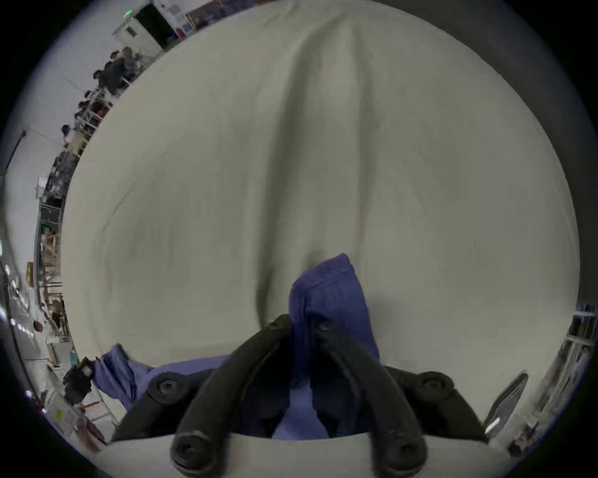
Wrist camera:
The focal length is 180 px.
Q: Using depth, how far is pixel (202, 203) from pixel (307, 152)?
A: approx 89 mm
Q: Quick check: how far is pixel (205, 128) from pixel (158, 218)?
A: Around 93 mm, point to point.
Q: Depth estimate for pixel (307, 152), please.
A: Its depth is about 121 mm.
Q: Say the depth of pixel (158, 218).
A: The camera is 124 mm from pixel (158, 218).
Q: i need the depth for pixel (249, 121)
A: Looks like 124 mm.
